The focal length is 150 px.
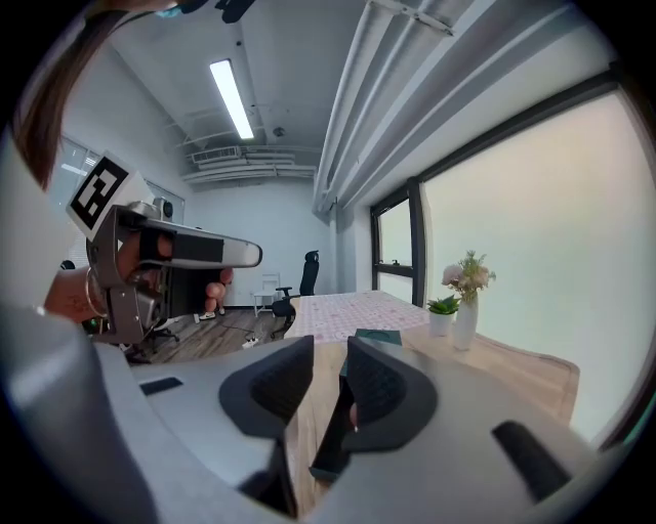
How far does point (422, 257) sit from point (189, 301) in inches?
60.00

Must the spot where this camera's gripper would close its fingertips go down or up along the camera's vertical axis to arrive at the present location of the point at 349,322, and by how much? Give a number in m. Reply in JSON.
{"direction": "down", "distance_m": 0.256}

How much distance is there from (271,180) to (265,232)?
113.2 cm

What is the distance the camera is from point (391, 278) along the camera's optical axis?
6.335 ft

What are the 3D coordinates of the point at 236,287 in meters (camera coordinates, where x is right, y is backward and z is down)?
(-1.950, -2.876, 0.526)

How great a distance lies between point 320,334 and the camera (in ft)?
2.08

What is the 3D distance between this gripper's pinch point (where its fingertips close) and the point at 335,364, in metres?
0.42

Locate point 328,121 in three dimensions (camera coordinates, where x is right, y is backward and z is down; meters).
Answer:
(-0.039, -2.014, -2.305)

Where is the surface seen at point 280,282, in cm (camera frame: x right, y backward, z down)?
(-103.0, -304.6, 43.6)

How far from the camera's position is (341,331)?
25.94 inches

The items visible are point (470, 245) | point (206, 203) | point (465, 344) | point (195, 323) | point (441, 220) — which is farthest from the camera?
point (206, 203)

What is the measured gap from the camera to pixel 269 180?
2.92 m

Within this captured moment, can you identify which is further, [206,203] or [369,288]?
[206,203]

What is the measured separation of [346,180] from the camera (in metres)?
1.78

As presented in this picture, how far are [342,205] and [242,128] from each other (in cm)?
201.0

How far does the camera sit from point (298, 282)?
3113 mm

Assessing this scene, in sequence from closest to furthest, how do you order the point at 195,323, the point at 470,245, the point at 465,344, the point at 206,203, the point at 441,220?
1. the point at 465,344
2. the point at 470,245
3. the point at 441,220
4. the point at 195,323
5. the point at 206,203

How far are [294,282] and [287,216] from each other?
4.506ft

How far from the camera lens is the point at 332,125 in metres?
0.88

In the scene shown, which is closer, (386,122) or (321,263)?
(386,122)

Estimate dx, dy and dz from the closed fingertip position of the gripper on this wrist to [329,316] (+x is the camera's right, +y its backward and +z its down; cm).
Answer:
(-0.1, -73.2, 25.7)

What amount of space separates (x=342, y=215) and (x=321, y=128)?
1627 mm

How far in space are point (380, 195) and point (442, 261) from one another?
110.3 cm

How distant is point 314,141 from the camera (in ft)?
8.22

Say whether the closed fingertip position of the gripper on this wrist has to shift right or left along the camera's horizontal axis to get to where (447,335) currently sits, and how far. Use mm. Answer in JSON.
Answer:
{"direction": "right", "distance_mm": 489}

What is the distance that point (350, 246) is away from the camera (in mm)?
2481

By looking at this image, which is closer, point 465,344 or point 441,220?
point 465,344
